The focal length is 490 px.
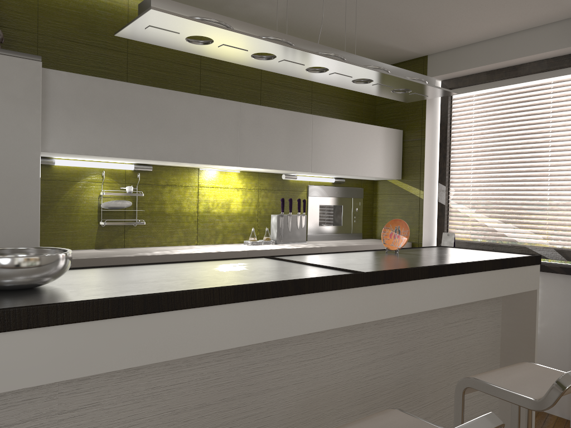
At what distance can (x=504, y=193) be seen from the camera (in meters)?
3.84

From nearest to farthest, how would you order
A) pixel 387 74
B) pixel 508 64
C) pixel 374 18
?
pixel 387 74, pixel 374 18, pixel 508 64

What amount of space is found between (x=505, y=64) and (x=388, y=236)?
6.18 feet

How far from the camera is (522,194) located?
3722 millimetres

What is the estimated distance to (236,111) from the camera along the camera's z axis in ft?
10.7

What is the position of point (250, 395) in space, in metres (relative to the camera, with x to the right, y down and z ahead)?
(-0.13, 0.68, 1.84)

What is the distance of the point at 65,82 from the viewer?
260cm

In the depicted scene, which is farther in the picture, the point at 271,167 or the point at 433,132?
the point at 433,132

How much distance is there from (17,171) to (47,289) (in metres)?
1.18

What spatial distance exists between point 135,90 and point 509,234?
2895 millimetres

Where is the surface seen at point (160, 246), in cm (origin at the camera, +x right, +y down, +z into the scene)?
(-84, 22, 332)

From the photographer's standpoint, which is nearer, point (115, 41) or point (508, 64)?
point (115, 41)

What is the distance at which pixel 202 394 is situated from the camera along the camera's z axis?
1.71m

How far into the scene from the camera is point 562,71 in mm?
3488

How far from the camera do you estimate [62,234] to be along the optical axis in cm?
293

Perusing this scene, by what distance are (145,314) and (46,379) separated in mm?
282

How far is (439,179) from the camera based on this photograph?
425 cm

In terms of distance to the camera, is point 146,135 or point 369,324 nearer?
point 369,324

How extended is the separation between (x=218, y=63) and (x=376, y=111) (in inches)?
66.6

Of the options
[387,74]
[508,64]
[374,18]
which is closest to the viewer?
[387,74]

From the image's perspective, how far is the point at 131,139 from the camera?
9.30ft

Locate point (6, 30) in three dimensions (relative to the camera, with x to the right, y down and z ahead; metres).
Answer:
(-1.53, -1.01, 2.72)

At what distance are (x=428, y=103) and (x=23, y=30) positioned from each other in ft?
9.96
